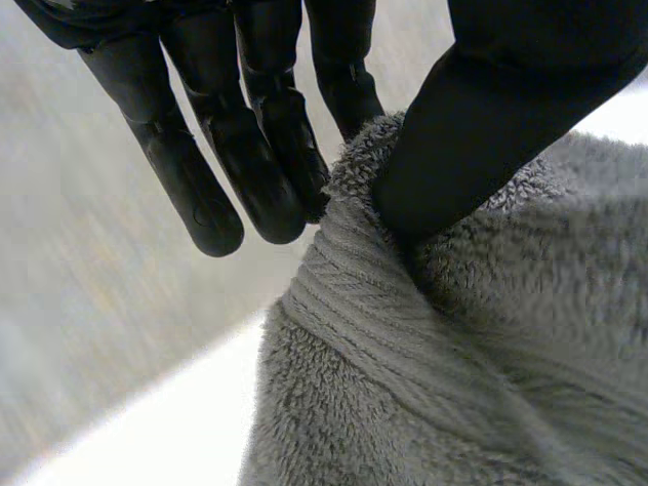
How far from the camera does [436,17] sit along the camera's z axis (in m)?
0.661

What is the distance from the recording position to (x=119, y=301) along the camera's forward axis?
53.6 cm

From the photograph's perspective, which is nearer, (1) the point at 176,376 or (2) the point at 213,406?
(2) the point at 213,406

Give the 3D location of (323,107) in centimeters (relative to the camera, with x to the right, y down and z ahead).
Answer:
(-0.1, -20.5, 60.8)

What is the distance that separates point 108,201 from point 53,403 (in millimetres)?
276

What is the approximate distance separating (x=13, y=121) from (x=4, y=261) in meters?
0.167

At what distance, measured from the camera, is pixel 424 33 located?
2.153 feet

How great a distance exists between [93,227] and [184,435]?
286 mm

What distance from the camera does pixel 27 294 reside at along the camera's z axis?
0.495m

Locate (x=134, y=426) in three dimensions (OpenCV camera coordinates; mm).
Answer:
(-225, 218, 472)

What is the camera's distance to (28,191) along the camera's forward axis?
48.1 cm

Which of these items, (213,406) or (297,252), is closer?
(213,406)

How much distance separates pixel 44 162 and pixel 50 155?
0.011m

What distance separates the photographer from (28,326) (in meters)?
0.500

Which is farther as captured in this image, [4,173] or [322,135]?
[322,135]

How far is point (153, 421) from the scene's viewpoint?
46.0cm

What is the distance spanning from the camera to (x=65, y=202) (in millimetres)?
497

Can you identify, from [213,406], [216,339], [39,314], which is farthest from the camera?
[216,339]

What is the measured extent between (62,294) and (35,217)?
10.1cm

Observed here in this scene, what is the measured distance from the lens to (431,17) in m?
0.657

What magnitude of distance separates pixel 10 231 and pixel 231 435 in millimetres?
366

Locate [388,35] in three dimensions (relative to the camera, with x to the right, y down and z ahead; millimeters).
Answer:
(101, -326, 632)

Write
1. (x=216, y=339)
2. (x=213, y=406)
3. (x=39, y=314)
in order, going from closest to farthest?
(x=213, y=406), (x=39, y=314), (x=216, y=339)
